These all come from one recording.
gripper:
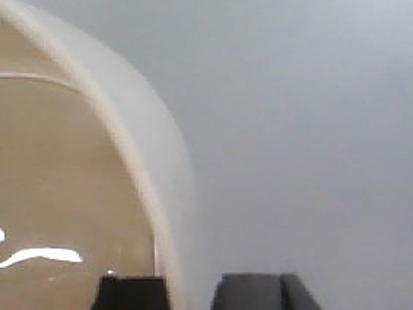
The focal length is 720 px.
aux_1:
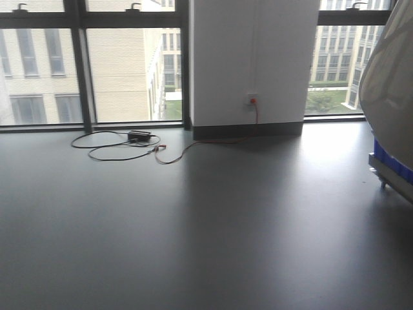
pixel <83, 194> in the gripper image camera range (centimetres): 18.4
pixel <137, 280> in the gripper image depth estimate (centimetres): 10.9
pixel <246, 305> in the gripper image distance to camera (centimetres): 10.0
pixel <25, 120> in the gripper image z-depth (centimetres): 18.1
